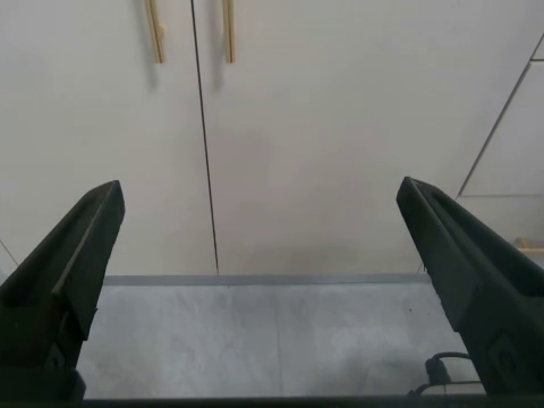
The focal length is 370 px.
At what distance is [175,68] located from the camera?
1.334 feet

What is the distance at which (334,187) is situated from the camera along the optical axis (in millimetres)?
550

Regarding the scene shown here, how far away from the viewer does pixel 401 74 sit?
1.437 feet

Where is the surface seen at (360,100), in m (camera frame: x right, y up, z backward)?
(0.105, 0.125, -0.456)

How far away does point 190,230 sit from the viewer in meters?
0.590

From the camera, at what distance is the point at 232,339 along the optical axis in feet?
2.308

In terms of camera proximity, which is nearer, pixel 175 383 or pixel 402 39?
pixel 402 39

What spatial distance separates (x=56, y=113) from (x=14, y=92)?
1.97 inches

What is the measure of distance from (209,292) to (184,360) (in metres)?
0.145

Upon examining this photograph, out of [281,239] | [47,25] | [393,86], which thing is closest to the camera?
[47,25]

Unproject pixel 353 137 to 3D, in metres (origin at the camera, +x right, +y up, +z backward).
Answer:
(0.104, 0.086, -0.492)

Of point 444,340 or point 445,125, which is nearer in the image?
point 445,125

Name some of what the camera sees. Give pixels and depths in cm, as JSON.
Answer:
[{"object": "cabinet doors", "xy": [203, 125], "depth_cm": 46.3}]

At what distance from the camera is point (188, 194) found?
1.757ft

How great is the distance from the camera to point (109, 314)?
718mm

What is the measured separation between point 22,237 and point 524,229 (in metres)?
0.836

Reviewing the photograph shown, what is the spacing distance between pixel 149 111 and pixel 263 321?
47.0 cm

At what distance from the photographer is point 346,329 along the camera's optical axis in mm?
736
